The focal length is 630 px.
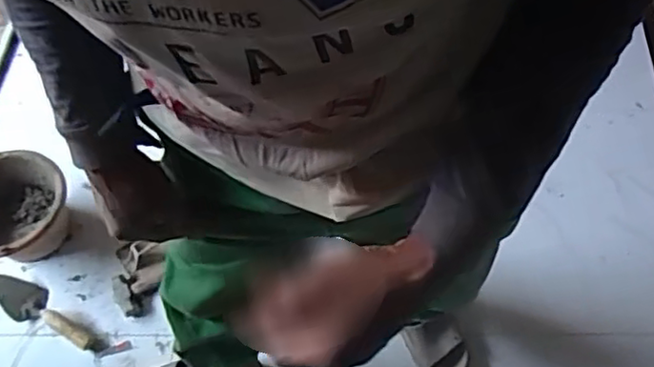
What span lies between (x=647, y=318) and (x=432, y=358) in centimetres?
51.2

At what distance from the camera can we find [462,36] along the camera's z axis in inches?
15.99

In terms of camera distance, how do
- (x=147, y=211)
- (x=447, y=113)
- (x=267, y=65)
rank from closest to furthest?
(x=267, y=65) → (x=447, y=113) → (x=147, y=211)

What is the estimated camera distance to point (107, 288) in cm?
154.9

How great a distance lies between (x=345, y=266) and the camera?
47.3cm

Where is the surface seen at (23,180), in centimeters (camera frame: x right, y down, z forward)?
(-72.4, -1.0, 165.5)

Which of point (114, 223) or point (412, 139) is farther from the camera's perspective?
point (114, 223)

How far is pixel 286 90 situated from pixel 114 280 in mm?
1300

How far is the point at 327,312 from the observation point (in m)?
0.475

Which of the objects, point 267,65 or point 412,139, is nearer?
point 267,65

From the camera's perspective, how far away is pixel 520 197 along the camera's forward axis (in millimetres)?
429

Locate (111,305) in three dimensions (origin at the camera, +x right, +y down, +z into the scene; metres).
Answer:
(-0.477, 0.274, 1.528)

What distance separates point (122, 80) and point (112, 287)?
1032mm

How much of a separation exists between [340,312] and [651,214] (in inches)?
50.97

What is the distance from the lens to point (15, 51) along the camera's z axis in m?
1.941

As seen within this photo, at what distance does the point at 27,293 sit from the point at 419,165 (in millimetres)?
1394

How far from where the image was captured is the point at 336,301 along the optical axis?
1.554 ft

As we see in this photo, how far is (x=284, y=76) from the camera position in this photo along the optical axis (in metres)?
0.351

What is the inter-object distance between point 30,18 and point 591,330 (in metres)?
1.295

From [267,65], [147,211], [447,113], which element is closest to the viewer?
[267,65]

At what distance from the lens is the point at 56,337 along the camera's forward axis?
152.3cm

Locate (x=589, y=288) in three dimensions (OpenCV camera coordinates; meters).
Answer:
(0.636, 0.254, 1.465)
